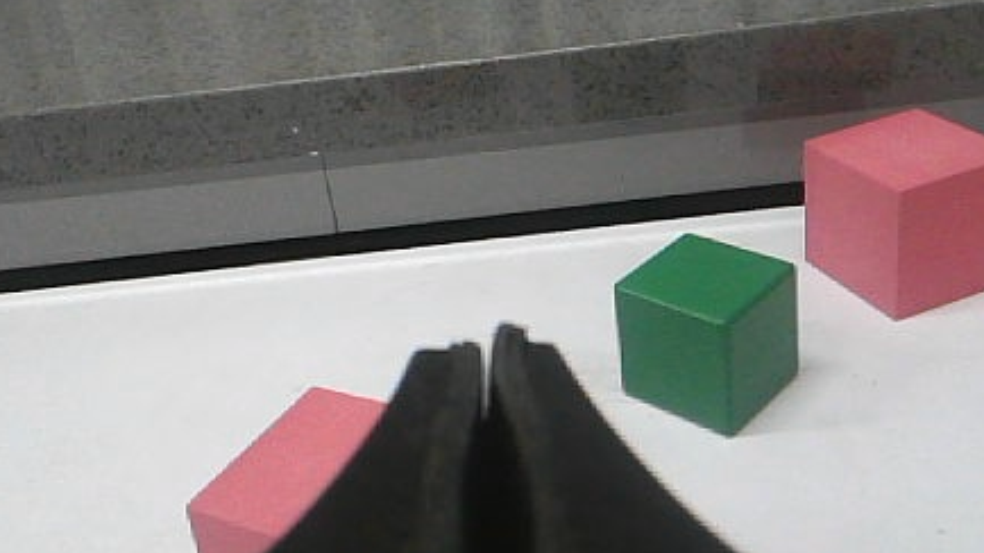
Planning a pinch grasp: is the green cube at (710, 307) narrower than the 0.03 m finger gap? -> No
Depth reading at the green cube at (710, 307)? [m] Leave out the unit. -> 0.389
